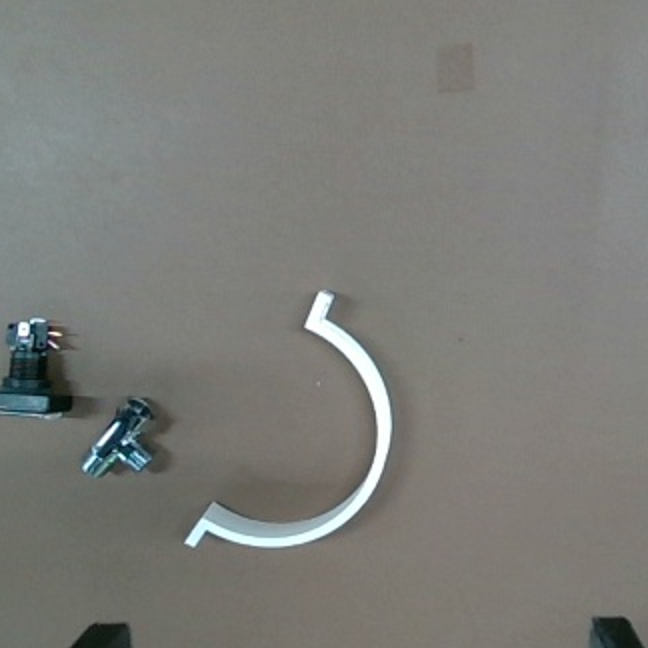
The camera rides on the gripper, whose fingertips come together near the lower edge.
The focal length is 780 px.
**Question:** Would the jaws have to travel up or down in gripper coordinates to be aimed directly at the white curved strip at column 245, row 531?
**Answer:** down

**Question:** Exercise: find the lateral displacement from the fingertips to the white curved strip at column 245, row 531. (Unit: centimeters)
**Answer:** 10.4 to the left

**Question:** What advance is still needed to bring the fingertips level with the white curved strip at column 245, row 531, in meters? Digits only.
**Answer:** 0.349

